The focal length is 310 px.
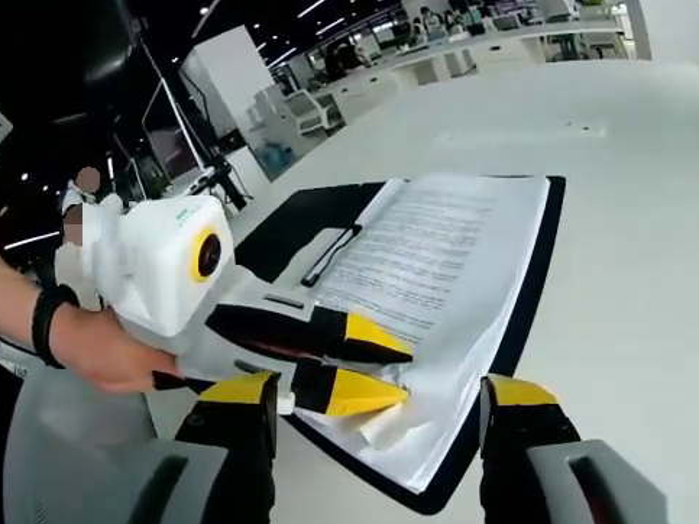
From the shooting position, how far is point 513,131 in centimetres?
38.7

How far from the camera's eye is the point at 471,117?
0.501 m

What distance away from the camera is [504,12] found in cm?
309.5

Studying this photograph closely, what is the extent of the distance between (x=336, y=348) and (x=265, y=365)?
0.047 metres

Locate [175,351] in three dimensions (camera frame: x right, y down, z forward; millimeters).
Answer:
(-90, 46, 134)

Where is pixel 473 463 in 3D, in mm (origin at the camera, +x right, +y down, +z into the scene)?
(63, 109, 127)

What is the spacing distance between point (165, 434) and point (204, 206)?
0.274m

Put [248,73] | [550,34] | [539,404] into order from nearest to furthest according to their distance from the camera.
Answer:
1. [539,404]
2. [550,34]
3. [248,73]

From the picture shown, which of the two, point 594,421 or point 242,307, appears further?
point 242,307

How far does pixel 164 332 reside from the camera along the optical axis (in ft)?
0.400

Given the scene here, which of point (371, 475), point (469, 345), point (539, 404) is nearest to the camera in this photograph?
point (539, 404)

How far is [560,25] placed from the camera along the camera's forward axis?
158.6 cm

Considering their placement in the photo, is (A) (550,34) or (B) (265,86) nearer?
(A) (550,34)

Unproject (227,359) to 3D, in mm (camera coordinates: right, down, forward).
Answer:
(-66, 53, 150)

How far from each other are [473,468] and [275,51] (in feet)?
19.200

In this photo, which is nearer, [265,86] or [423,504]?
[423,504]

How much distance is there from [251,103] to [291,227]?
441.1 cm

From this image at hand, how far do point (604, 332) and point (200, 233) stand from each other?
0.759 ft

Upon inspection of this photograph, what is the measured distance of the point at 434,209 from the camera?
30.3cm

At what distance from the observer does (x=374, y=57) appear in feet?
14.393

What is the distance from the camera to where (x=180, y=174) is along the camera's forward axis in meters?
0.702

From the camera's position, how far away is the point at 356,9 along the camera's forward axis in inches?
168.64

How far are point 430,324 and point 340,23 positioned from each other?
621.3 cm
